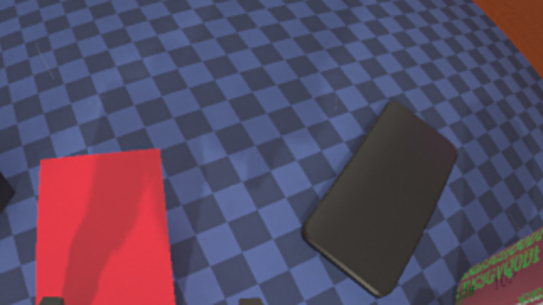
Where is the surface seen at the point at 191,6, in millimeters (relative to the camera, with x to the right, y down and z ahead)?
(-70, -139, 362)

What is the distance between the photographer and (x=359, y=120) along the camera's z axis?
0.326 m

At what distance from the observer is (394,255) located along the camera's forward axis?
261 mm

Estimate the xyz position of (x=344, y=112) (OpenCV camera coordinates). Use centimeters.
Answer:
(6.0, -3.3, 32.7)

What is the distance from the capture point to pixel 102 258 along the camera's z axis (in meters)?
0.150

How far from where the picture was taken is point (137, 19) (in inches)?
13.40

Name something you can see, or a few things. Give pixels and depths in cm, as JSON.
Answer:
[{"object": "block", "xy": [106, 246], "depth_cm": 15.3}, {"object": "phone", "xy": [382, 200], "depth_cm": 28.1}]

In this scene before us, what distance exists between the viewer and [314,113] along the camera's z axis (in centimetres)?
31.9

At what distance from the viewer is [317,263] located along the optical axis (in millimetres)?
255

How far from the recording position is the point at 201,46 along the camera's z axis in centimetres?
33.5

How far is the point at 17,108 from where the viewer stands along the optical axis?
0.877ft

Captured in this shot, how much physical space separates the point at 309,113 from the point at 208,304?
164 mm
